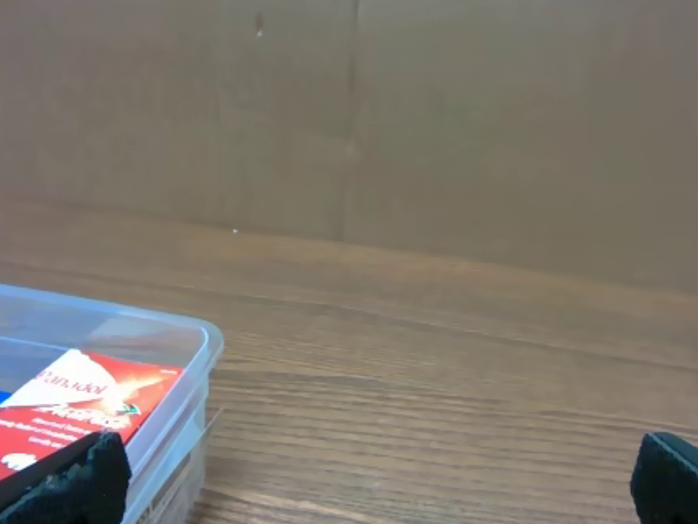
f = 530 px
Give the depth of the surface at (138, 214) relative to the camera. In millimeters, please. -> 671 millimeters
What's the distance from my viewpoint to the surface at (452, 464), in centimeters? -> 33.9 centimeters
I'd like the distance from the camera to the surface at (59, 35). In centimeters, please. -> 59.2 centimeters
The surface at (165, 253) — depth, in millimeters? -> 587 millimeters
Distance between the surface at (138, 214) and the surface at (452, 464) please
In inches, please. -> 19.8 inches
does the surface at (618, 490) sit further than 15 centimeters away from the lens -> yes
